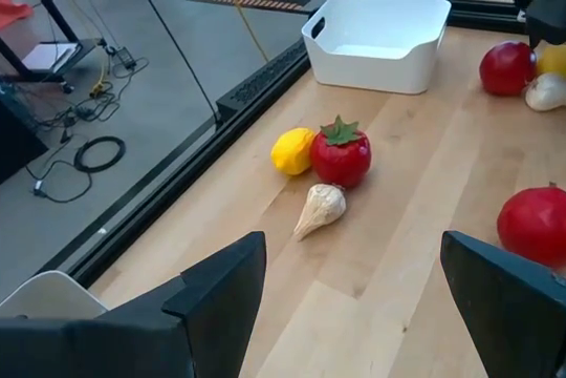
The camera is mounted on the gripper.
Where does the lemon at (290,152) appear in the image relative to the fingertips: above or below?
above
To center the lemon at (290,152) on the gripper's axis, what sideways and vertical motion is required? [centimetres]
left: 4.7 cm and down: 3.4 cm
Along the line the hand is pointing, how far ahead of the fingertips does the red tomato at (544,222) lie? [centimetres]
14.7 cm
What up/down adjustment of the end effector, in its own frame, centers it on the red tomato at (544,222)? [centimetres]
down: 5.8 cm
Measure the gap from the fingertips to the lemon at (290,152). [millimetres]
288 mm
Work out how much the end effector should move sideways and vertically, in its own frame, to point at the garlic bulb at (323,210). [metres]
left: 0.010 m and down: 0.077 m
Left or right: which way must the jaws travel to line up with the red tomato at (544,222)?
right
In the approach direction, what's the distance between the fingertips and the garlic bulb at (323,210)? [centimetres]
21.6 cm
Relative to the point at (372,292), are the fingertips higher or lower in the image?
higher
